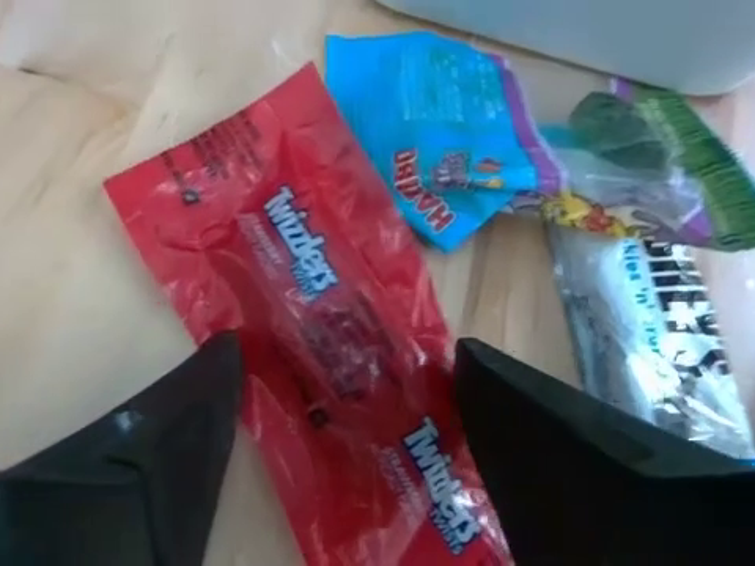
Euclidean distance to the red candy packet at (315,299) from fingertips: 0.8 in
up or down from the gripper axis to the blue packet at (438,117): up
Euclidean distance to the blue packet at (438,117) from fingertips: 2.2 in
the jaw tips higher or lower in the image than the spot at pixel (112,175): lower
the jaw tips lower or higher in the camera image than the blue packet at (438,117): lower
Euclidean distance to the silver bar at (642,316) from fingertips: 2.3 in
